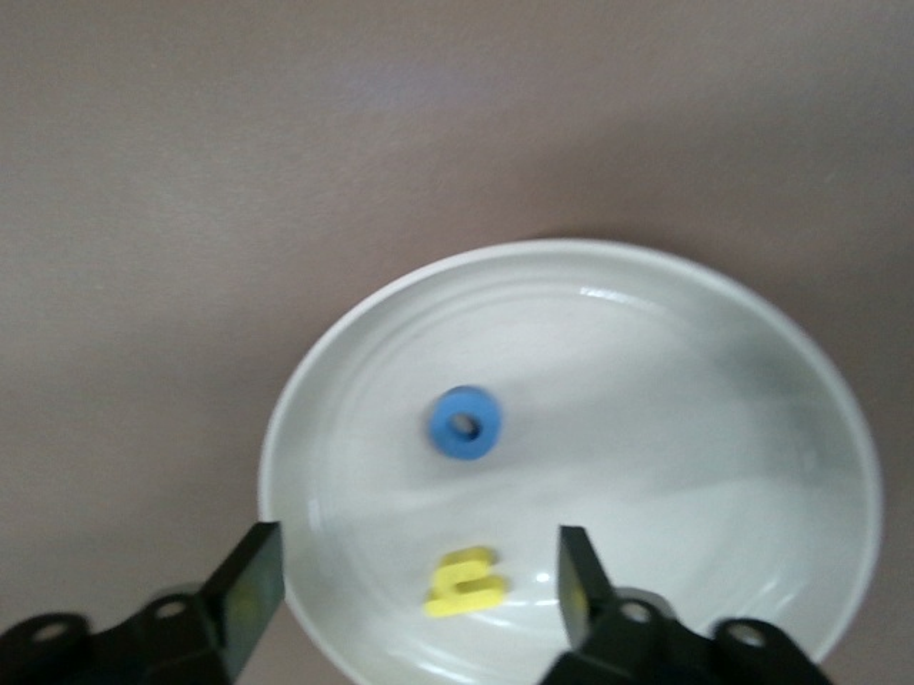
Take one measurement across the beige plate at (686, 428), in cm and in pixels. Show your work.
Real size ~ 19.0 cm
Opposite edges: (258, 486), (869, 434)
Size in the image = sqrt((869 - 258)**2 + (486 - 434)**2) = 613 px
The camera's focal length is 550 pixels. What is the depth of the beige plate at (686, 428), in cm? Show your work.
Depth = focal length * real size / size in the image = 550 * 19.0 / 613 = 17.0 cm
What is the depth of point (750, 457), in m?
0.18
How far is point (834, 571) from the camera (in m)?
0.18
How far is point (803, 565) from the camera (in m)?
0.18
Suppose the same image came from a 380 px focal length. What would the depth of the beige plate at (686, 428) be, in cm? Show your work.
Depth = focal length * real size / size in the image = 380 * 19.0 / 613 = 11.8 cm
